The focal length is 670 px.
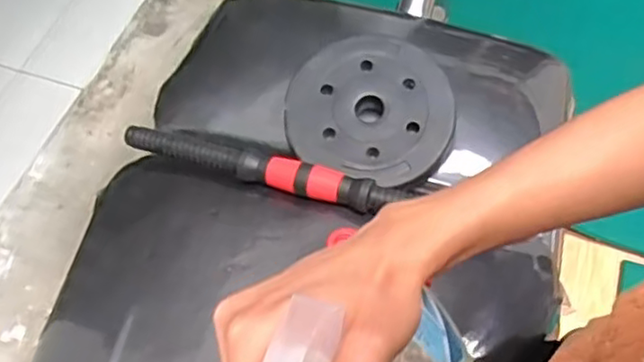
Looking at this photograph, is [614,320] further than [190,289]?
No

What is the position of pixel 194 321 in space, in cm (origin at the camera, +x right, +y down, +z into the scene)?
(-11.2, 12.4, 60.2)

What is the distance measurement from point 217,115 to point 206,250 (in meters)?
0.191

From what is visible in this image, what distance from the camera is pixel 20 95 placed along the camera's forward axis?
180.8 cm

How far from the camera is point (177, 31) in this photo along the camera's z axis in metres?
1.525

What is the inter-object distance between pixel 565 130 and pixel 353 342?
170 millimetres

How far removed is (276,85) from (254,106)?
36 millimetres

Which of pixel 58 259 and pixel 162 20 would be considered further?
pixel 162 20

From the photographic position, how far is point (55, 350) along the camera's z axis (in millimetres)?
621

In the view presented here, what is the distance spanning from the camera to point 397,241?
291 mm

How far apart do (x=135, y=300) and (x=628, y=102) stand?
455mm

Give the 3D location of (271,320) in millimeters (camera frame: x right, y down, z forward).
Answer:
(-19, 53, 256)

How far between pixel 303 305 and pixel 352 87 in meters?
0.460

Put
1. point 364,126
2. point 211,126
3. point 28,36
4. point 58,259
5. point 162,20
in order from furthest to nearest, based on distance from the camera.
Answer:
point 28,36
point 162,20
point 58,259
point 211,126
point 364,126

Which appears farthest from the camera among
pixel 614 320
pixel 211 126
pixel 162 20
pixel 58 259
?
pixel 162 20

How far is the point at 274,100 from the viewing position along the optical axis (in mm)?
749

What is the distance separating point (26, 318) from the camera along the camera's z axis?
1263 millimetres

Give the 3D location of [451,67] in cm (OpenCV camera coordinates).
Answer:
(16.3, -14.4, 83.2)

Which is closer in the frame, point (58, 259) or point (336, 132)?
point (336, 132)

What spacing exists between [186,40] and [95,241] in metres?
0.941

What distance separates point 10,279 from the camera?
1.295 m

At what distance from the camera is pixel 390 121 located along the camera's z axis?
2.228ft

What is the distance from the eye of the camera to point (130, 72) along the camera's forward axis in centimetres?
149.6
